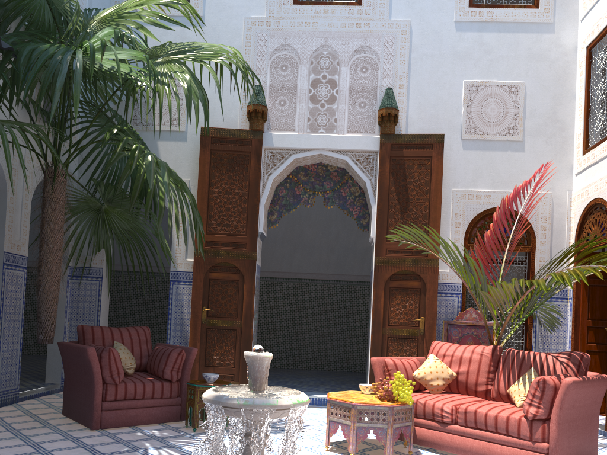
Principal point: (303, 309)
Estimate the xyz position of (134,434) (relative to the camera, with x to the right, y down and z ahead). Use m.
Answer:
(-1.07, 0.79, 3.29)

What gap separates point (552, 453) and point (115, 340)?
2.93 metres

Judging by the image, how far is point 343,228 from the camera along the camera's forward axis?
24.9 ft

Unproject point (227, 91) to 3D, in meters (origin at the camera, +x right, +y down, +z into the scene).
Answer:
(-0.72, -2.07, 4.92)

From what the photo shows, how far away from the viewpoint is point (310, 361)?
24.8 ft

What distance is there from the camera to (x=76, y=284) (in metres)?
4.93

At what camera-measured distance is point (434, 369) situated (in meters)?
3.52

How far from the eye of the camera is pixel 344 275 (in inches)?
298

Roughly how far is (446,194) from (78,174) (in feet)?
11.4

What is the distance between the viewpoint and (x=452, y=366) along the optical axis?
3600 mm

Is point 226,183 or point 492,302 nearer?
point 492,302

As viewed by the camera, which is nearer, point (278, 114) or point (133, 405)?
point (133, 405)

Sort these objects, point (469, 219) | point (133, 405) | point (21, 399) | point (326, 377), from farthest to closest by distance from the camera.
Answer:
point (326, 377), point (469, 219), point (21, 399), point (133, 405)

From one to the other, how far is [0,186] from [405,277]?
11.0 ft

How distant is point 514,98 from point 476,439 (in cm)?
334

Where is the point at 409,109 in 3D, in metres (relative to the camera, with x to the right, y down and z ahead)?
(0.99, -1.86, 4.83)

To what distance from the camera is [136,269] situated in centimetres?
774

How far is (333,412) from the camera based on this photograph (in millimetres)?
3118

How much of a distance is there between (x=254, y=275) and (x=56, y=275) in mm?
1691

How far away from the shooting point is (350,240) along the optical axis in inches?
299

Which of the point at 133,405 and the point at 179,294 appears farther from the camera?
the point at 179,294

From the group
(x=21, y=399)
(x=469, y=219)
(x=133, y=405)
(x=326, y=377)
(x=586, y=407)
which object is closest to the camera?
(x=586, y=407)

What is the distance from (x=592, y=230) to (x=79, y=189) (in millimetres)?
4632
